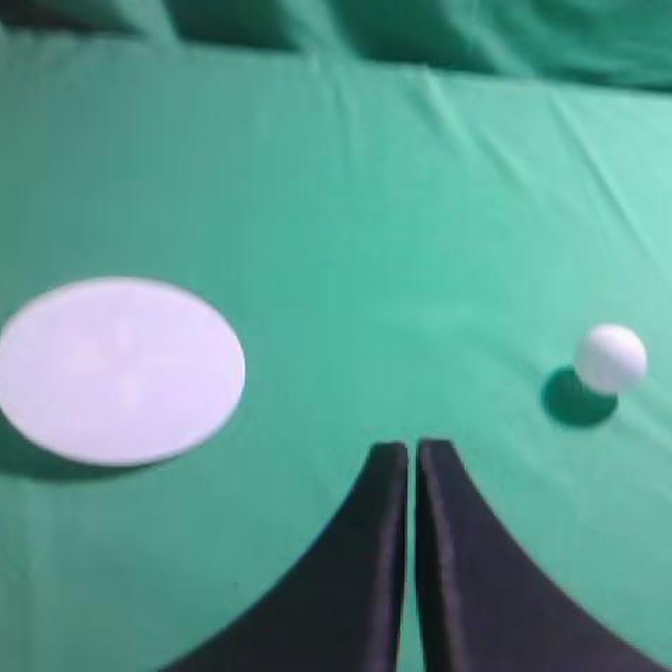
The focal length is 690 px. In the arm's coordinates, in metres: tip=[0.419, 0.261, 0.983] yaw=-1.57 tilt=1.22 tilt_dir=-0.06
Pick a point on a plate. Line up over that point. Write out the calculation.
Plate: pixel (118, 368)
Where the gripper would land: below the image
Error right in the image ≈ -0.119 m
Error up in the image ≈ 0.172 m
Image right, in the arm's axes = (cos(yaw), sin(yaw)) = (cos(-1.57), sin(-1.57)) = (0.001, -1.000)
Image up, in the arm's axes = (-sin(yaw), cos(yaw)) = (1.000, 0.001)
Move = error right * image right + error up * image up = -0.119 * (0.001, -1.000) + 0.172 * (1.000, 0.001) = (0.172, 0.119) m
Goal = tip + move = (0.419, 0.261) + (0.172, 0.119) = (0.591, 0.380) m
Length of the move = sqrt(0.172^2 + 0.119^2) = 0.209 m
Lined up before moving (within 0.02 m)? 0.209 >= 0.02, so no
